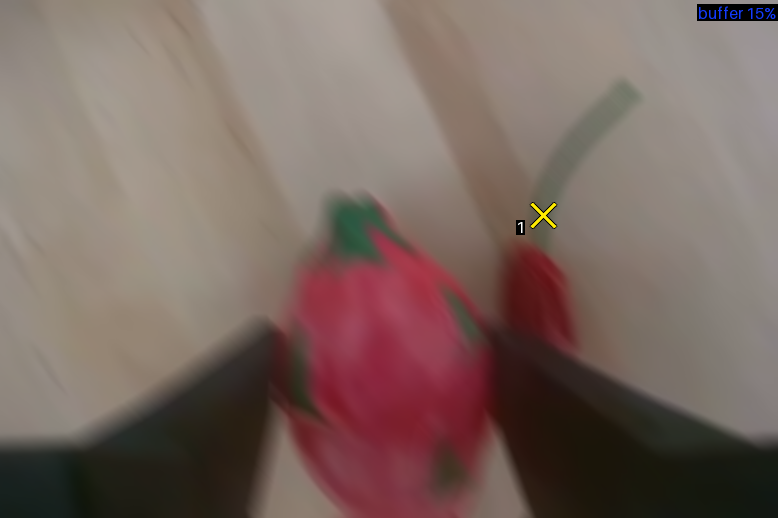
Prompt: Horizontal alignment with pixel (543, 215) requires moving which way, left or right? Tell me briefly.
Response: Pixel (543, 215)? right.

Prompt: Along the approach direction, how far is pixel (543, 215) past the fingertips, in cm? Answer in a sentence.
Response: I'd say 1.9 centimeters.

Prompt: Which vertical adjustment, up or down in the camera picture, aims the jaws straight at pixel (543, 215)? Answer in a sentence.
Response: Nudge it up.

